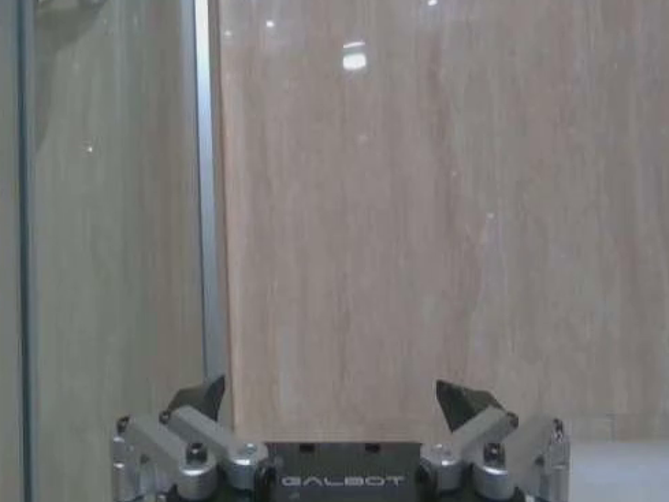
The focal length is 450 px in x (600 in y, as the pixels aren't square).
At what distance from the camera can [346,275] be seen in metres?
0.65

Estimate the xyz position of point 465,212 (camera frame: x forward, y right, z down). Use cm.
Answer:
(64.2, 18.8, -4.1)

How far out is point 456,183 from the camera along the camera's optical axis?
0.65m

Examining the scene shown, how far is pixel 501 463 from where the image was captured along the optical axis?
0.12 metres

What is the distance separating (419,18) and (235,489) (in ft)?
2.17

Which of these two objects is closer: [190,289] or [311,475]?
[311,475]

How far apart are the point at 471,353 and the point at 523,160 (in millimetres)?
221

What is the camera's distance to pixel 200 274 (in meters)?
0.63

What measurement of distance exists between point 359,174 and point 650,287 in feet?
1.35

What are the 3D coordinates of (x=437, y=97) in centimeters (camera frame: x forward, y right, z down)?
(66.4, 15.2, -17.1)

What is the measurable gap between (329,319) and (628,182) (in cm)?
44.2

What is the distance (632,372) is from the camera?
59.4 centimetres

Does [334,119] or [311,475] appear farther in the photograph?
[334,119]

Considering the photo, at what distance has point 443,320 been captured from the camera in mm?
628

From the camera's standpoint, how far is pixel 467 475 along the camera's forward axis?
0.12m

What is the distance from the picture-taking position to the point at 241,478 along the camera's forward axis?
0.12 m

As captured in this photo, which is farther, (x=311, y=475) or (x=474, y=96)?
(x=474, y=96)

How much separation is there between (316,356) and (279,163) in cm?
22.8

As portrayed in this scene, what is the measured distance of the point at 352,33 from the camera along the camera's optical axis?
687mm

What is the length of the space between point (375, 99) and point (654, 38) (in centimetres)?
39.8

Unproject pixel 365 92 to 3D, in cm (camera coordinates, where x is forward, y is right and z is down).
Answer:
(67.6, 4.6, -18.1)
